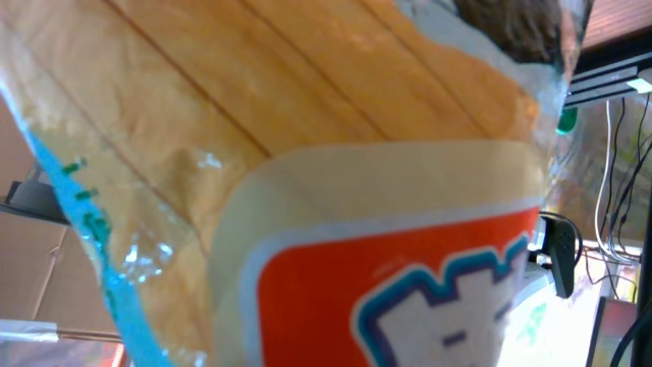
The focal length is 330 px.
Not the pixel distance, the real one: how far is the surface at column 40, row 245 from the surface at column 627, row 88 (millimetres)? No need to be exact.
around 1076 mm
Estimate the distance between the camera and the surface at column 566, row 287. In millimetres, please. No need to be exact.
around 526 mm
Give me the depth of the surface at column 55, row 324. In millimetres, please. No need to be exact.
around 763 mm
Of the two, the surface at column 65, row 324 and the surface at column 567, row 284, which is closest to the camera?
the surface at column 567, row 284
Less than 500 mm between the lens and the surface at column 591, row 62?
yep
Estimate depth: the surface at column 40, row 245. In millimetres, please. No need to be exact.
around 766 mm
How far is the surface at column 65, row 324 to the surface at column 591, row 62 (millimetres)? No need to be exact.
around 1068 mm
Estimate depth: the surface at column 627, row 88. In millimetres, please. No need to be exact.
around 303 mm
